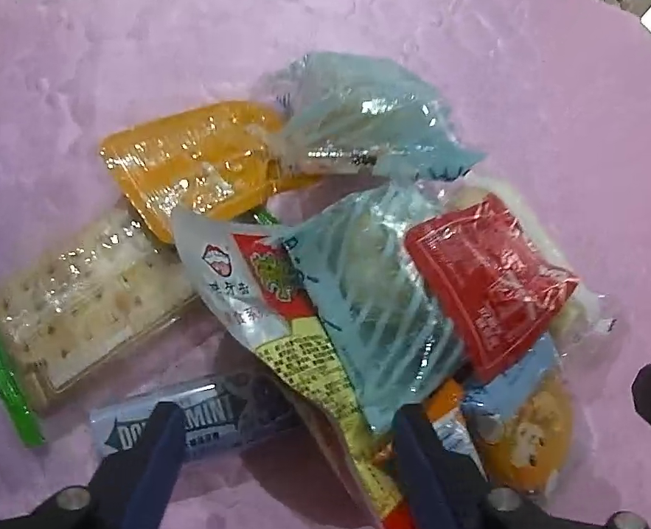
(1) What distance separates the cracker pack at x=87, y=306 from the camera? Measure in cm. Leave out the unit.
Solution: 13.5
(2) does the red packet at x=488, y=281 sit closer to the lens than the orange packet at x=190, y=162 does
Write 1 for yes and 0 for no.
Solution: 1
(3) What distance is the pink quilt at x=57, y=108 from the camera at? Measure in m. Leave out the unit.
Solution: 0.181
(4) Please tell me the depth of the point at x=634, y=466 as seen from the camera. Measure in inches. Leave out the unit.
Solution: 6.6
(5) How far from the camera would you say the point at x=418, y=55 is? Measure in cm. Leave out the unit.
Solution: 24.7
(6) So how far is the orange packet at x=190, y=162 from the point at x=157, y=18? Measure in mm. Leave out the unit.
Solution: 127
